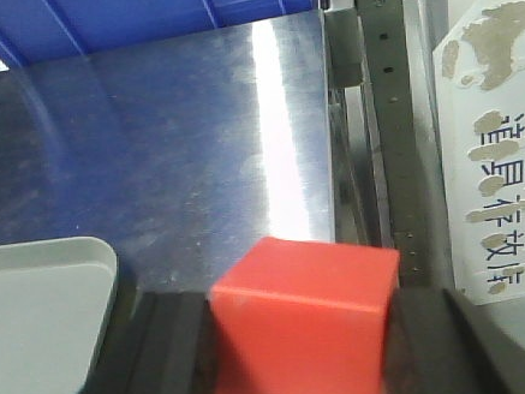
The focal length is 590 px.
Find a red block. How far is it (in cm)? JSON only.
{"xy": [302, 382], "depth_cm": 11.0}
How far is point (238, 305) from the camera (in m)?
0.107
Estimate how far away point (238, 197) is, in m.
0.378
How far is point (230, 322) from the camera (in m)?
0.109
